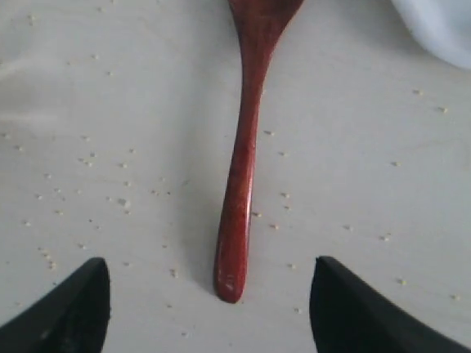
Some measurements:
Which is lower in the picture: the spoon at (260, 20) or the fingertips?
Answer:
the fingertips
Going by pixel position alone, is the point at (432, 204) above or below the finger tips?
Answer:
above
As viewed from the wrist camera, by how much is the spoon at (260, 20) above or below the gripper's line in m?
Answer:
up: 0.075
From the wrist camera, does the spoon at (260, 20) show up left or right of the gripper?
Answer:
right
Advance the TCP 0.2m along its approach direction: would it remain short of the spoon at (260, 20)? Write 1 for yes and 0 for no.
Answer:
0
